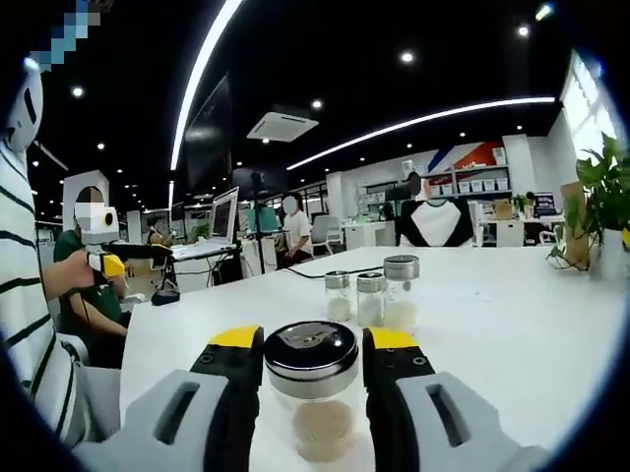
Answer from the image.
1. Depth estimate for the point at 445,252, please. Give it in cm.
I'd say 76.9cm.
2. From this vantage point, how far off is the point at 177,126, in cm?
Close to 220.1cm.
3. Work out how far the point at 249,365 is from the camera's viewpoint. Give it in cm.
Around 7.0cm.
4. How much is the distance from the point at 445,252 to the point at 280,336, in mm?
Around 890mm, point to point.
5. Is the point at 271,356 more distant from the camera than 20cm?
no
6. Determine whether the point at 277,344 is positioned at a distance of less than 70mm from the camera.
no
